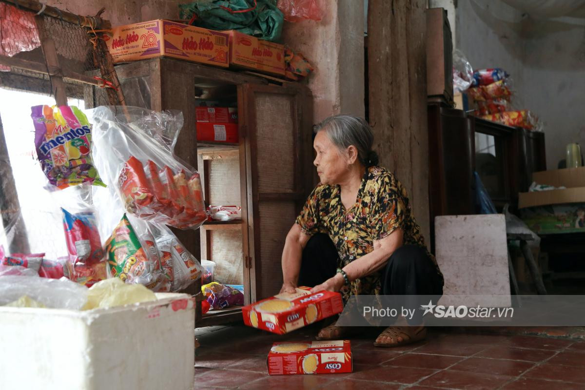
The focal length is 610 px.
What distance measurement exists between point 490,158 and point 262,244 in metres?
3.02

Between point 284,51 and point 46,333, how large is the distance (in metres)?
2.65

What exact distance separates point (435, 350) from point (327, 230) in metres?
0.81

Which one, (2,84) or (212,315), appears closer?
(2,84)

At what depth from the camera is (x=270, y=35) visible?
3.49 meters

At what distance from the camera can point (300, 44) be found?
3.77m

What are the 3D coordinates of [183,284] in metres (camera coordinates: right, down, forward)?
(-0.46, 0.37, 2.54)

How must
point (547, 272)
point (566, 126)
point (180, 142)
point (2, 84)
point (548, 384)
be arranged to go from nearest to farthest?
point (548, 384) → point (2, 84) → point (180, 142) → point (547, 272) → point (566, 126)

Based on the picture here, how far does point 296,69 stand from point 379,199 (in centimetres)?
117

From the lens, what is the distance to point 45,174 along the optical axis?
2170 mm

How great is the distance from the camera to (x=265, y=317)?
7.52 feet

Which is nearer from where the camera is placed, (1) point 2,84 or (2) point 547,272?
(1) point 2,84

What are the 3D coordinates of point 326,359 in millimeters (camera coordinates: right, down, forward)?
(130, 618, 2297)

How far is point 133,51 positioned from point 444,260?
2180 mm

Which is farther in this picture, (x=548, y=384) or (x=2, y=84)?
(x=2, y=84)

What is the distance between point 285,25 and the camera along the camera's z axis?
3.81 m

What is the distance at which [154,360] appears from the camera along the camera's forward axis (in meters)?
1.36

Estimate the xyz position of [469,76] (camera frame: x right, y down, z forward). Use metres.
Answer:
(1.56, -1.04, 5.38)

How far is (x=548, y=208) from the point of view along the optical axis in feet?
17.2

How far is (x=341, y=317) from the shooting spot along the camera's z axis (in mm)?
3033

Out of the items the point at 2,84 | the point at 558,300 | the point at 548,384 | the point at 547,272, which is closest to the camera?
the point at 548,384

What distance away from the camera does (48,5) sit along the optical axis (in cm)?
269

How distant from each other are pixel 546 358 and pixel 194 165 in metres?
1.78
